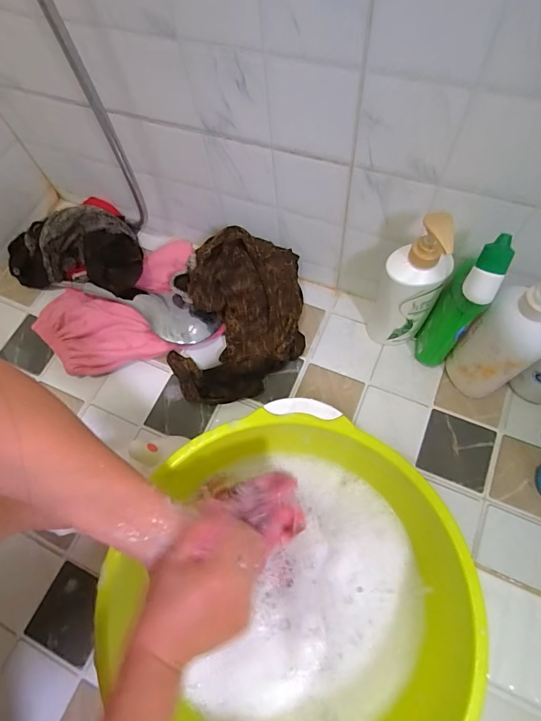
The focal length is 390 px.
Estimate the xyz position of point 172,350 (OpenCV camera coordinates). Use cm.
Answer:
(-16.1, -1.7, 64.1)

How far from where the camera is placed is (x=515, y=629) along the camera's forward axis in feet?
1.592

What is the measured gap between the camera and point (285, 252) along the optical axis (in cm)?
62.0

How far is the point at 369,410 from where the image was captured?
597mm

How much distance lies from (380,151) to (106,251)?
47.9 centimetres

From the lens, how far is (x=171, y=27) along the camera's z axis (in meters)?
0.417

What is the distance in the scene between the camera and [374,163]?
0.441m

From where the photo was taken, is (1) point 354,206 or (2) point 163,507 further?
(1) point 354,206

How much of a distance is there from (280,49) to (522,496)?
0.612m

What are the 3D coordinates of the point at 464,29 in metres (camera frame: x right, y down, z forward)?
(0.154, -0.263, 0.309)

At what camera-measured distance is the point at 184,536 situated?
33.6 centimetres

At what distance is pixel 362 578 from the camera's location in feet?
1.476

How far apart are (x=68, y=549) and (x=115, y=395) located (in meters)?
0.230

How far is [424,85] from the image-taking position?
35.4cm

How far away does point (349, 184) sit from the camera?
18.83 inches

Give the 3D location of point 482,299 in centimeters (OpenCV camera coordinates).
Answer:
(23.4, -6.7, 42.9)

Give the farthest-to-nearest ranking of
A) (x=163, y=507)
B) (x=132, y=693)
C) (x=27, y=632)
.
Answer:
(x=27, y=632) → (x=163, y=507) → (x=132, y=693)

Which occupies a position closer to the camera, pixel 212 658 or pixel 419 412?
pixel 212 658

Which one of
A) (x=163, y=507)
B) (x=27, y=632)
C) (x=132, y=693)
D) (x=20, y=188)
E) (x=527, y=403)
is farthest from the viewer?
(x=20, y=188)

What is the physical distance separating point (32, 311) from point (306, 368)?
1.719ft

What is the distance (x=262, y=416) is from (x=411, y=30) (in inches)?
15.11

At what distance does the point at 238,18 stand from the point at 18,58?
14.72 inches
